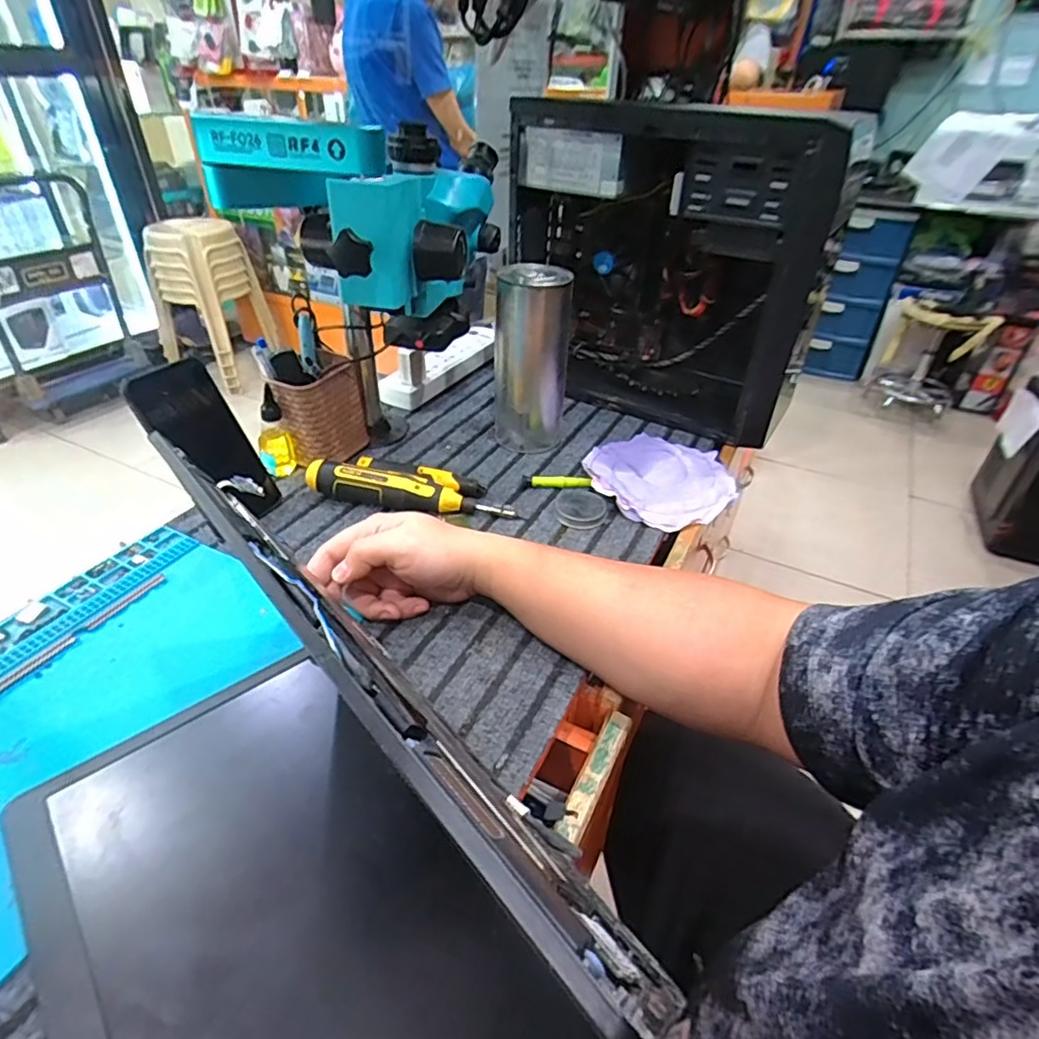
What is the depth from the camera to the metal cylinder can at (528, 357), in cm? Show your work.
Edge pixels: (535, 263), (528, 453)
Real size across the view ≈ 21.8 cm
Size in pixels = sqrt((535 - 528)^2 + (453 - 263)^2) = 190 px
Focal length ≈ 590 px
Depth = focal length * real size / size in pixels = 590 * 21.8 / 190 = 67.7 cm
